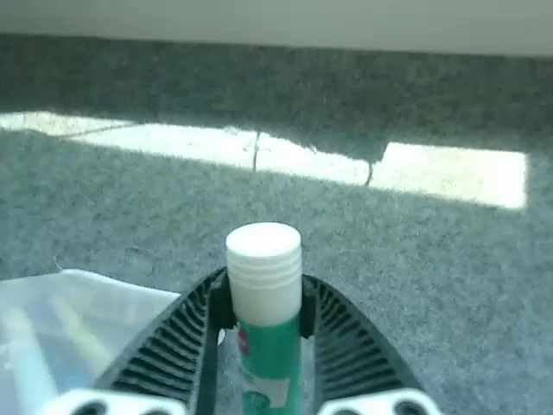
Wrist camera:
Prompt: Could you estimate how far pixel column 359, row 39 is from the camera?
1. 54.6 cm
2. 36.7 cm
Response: 2

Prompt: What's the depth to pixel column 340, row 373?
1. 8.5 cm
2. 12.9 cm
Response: 1

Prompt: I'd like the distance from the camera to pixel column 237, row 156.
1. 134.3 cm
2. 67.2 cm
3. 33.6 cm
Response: 3

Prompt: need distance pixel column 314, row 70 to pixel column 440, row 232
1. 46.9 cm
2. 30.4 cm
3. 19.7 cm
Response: 3

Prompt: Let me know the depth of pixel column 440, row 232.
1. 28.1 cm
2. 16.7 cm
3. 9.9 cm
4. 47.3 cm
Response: 1

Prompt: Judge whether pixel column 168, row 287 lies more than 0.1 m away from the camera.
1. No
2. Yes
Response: 2

